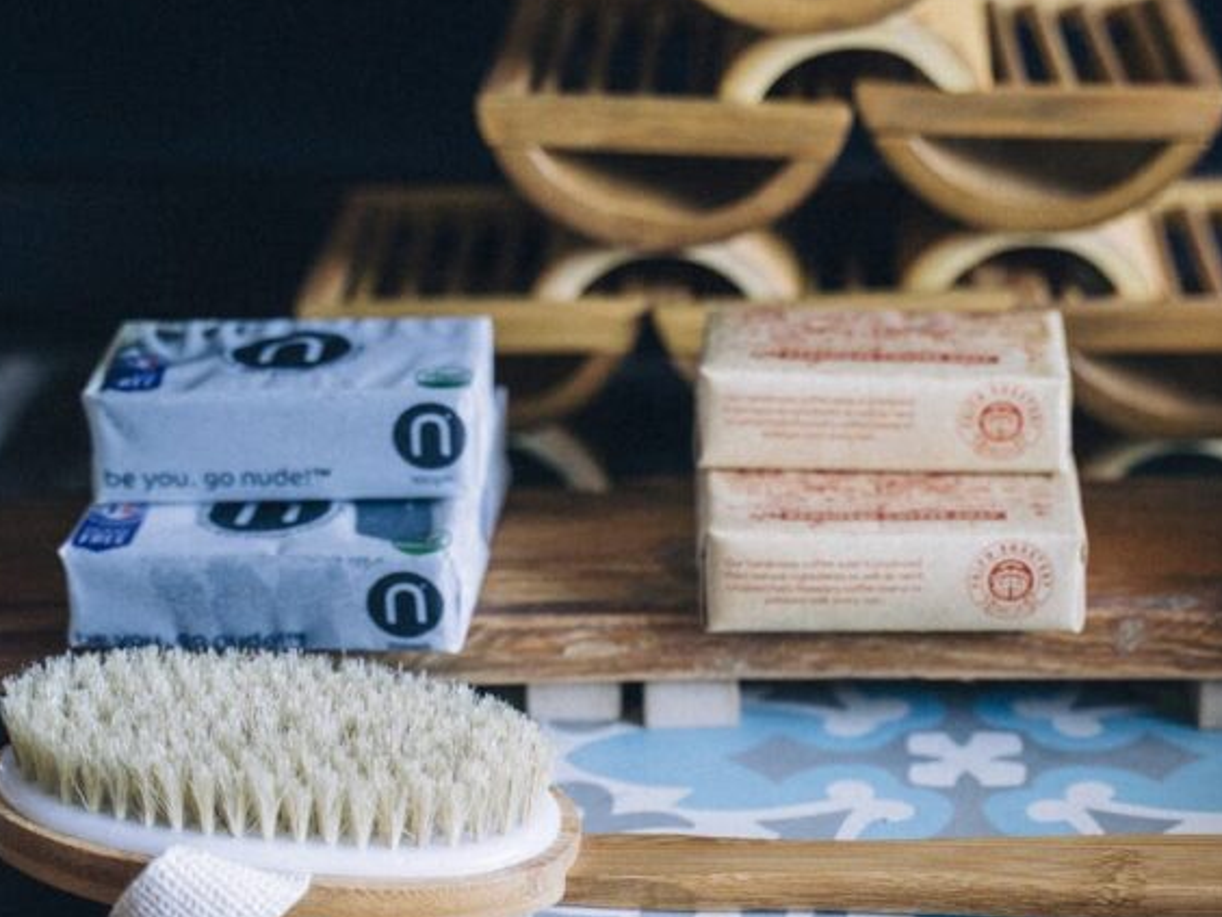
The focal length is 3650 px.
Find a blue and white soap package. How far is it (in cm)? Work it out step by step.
Position in the image: (287, 571)
Edge pixels: (68, 584), (486, 553)
Size in pixels = sqrt((486 - 68)**2 + (584 - 553)**2) = 419 px
Real size ~ 8.8 cm
Depth = focal length * real size / size in pixels = 3650 * 8.8 / 419 = 76.7 cm
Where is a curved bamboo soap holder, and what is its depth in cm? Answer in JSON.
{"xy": [1175, 298], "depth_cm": 89.6}
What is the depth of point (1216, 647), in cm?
79.0
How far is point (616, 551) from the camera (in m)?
0.82
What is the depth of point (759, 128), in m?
0.87
